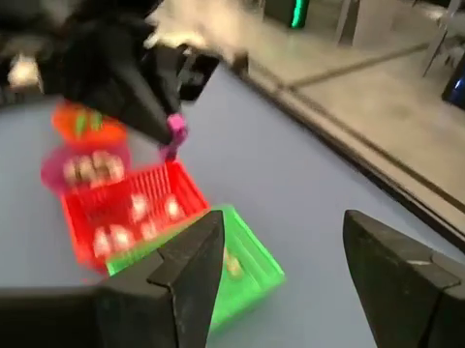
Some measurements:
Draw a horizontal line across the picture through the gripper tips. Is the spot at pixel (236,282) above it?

No.

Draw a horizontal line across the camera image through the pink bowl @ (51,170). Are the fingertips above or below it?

Below.

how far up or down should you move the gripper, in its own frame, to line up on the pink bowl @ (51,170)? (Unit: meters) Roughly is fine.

Down 0.09 metres.

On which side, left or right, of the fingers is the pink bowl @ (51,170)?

Left.

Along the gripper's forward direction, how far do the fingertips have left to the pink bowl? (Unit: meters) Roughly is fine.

Approximately 0.32 metres.

